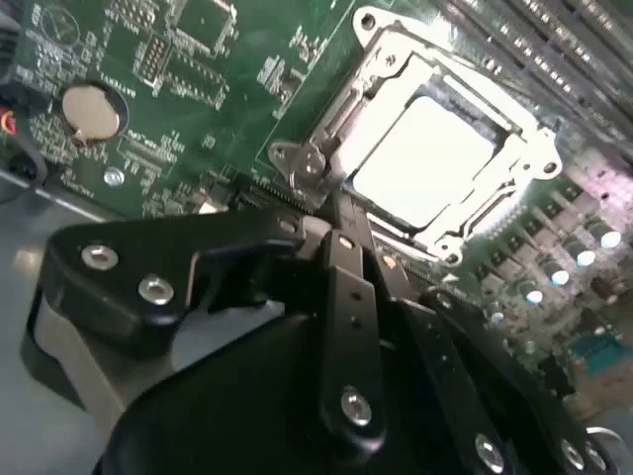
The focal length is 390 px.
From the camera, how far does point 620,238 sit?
0.600 feet

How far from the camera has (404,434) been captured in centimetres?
6.9

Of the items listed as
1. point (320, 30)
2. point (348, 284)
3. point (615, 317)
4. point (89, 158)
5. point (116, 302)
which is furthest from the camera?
point (615, 317)

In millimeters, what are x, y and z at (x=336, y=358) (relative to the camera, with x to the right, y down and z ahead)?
(4, 22, 70)

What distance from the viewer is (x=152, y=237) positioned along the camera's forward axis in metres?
0.08

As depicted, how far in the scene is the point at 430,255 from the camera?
185mm

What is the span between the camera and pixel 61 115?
0.491 ft

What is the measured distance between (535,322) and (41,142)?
9.98 inches

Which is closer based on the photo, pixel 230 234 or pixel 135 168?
pixel 230 234

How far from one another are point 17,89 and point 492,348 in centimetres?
17.9

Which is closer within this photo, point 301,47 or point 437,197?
point 301,47

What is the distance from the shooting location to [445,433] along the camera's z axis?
6.6 cm

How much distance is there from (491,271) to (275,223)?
0.12 m

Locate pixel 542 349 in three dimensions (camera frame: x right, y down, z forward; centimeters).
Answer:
(13.3, 6.7, 22.6)

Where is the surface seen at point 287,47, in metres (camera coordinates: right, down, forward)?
(-0.010, -0.066, 0.137)

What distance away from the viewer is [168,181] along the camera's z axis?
166 mm

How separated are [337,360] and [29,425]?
0.26 meters

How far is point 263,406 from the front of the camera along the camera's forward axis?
6.3 cm

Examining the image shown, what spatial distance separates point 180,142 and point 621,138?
0.17m

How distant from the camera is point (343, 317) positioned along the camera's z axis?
0.08m

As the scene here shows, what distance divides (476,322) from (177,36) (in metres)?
0.14

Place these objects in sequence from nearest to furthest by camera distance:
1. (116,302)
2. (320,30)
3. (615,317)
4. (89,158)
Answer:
(116,302)
(320,30)
(89,158)
(615,317)
